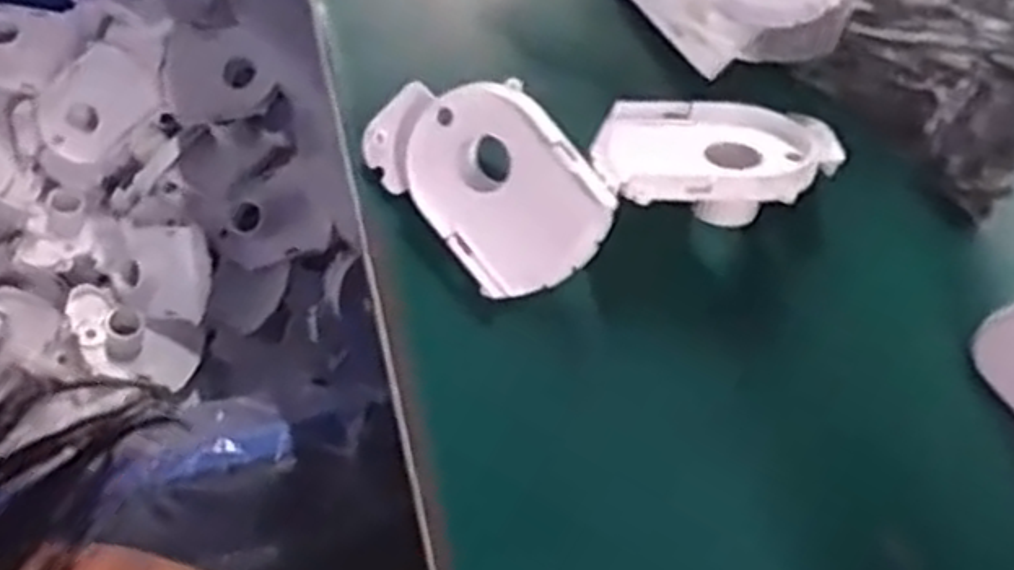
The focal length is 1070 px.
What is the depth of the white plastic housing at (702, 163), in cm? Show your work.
Edges: (594, 138), (833, 173)
Physical span ~ 10.4 cm
Span in pixels = sqrt((833 - 594)**2 + (173 - 138)**2) = 242 px
Distance from the camera = focal length * physical span / span in pixels = 1070 * 10.4 / 242 = 46.0 cm
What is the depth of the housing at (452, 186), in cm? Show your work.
Edges: (407, 83), (579, 270)
Physical span ~ 10.6 cm
Span in pixels = sqrt((579 - 407)**2 + (270 - 83)**2) = 254 px
Distance from the camera = focal length * physical span / span in pixels = 1070 * 10.6 / 254 = 44.7 cm
